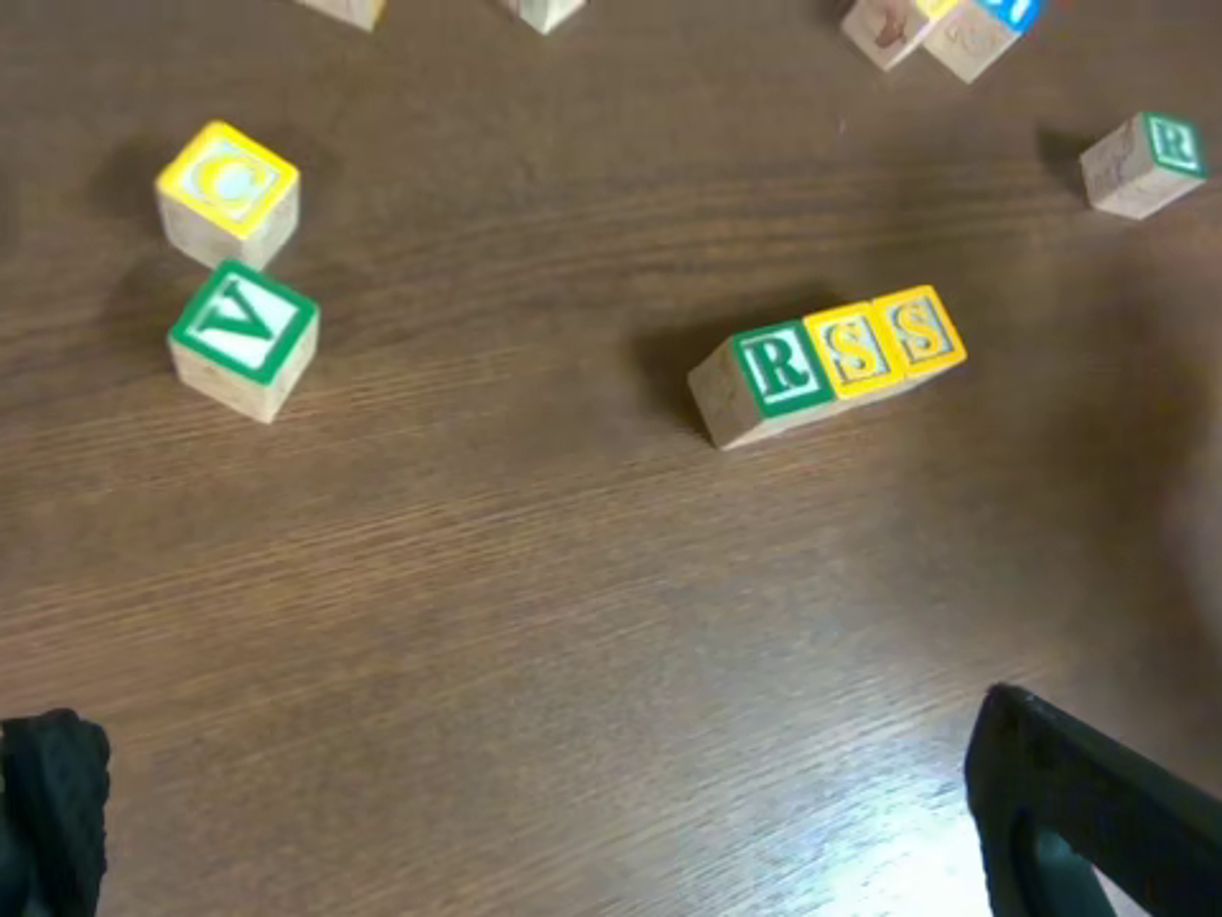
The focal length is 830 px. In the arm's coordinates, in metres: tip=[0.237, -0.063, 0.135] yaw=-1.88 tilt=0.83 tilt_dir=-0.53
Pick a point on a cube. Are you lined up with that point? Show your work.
Cube: pixel (245, 329)
Where the gripper would land if lowered straight down: (378, 753)
Gap right in the image ≈ -0.047 m
Gap up in the image ≈ 0.110 m
Image right, in the arm's axes = (cos(yaw), sin(yaw)) = (cos(-1.88), sin(-1.88)) = (-0.304, -0.953)
Image up, in the arm's axes = (-sin(yaw), cos(yaw)) = (0.953, -0.304)
Move = gap right * image right + gap up * image up = -0.047 * (-0.304, -0.953) + 0.110 * (0.953, -0.304) = (0.119, 0.011) m
Target = tip + move = (0.237, -0.063) + (0.119, 0.011) = (0.356, -0.052) m
Length of the move = sqrt(0.119^2 + 0.011^2) = 0.120 m
Lined up (within 0.02 m)? 0.120 >= 0.02, so no
